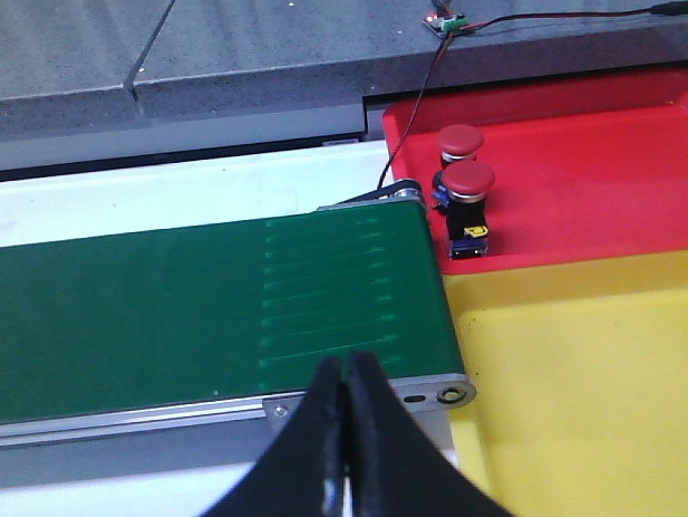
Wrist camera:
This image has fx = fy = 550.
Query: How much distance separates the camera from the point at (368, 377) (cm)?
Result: About 10.1 cm.
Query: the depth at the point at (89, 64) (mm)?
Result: It's 570 mm away.
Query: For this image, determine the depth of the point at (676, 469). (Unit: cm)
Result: Approximately 31.2 cm.
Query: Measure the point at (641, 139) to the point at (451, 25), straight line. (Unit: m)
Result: About 0.216 m, straight-line.
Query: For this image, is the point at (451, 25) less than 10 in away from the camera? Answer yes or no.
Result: No.
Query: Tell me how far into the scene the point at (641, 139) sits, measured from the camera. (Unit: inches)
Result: Maybe 21.2 in.
